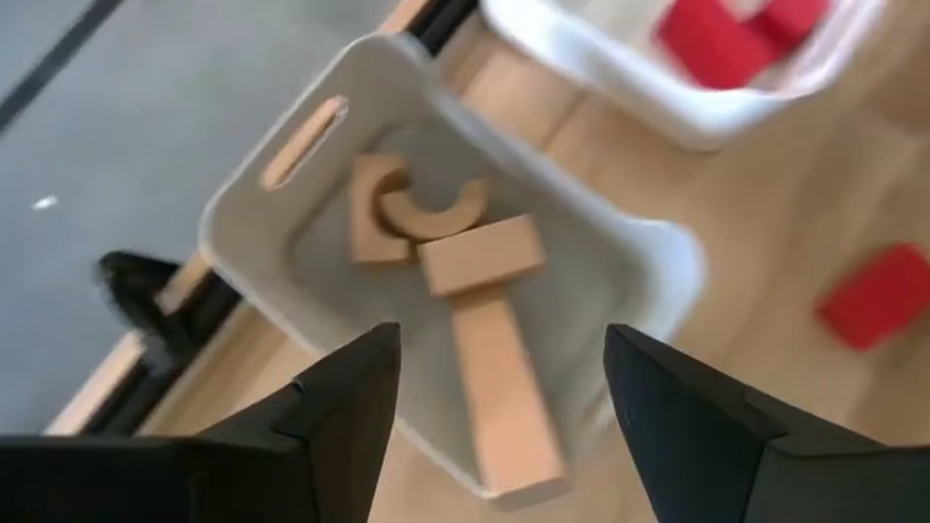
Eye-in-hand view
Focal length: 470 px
The plain wood block at (488, 254) lies ahead of the gripper tips, along the gripper axis, by 14.7 cm.
The approach-axis offset between the TCP and the plain wooden half-round block at (422, 224) is 15.8 cm.
The left-right offset of the red block at (879, 298) with respect to the end effector is 21.3 cm to the right.
